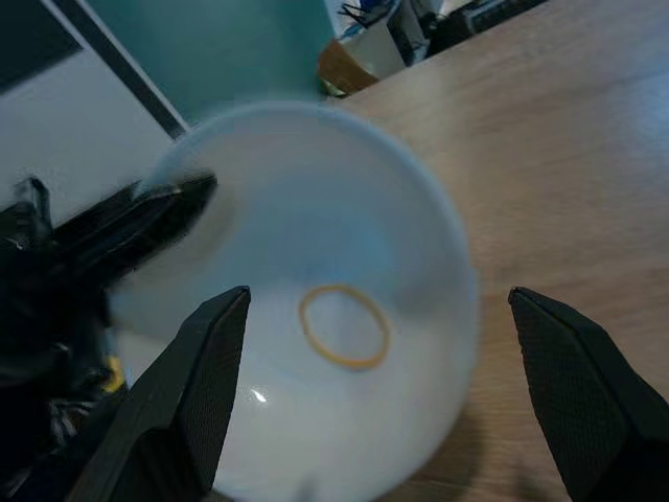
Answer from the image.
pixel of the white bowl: x=313, y=344
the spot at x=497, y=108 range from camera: 342 millimetres
